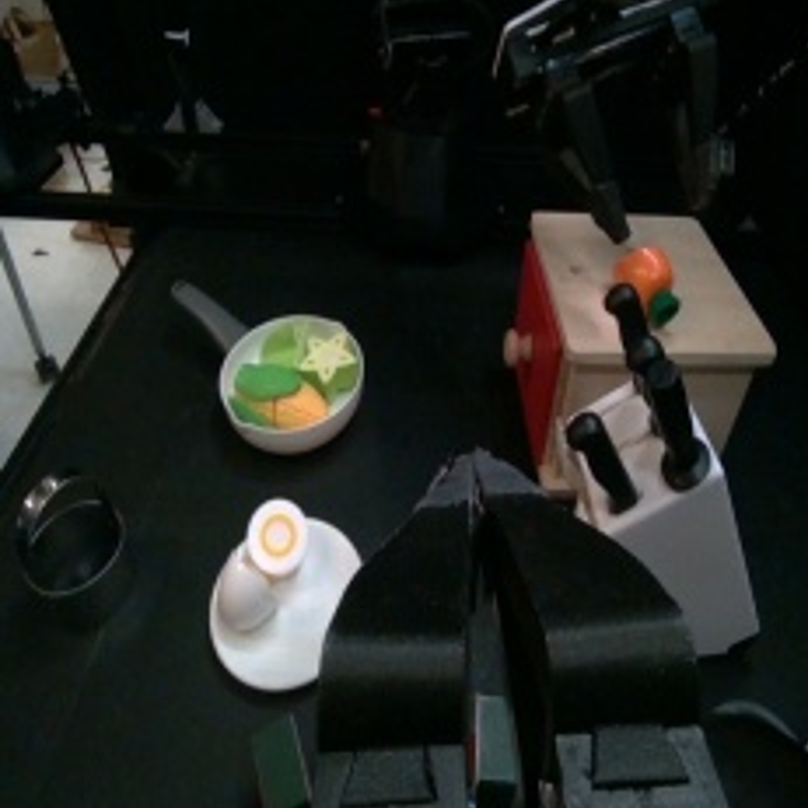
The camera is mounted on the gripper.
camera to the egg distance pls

35.7 cm

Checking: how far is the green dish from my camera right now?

50.2 cm

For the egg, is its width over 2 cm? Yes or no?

Yes

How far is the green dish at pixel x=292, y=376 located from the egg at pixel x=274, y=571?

18.0 cm

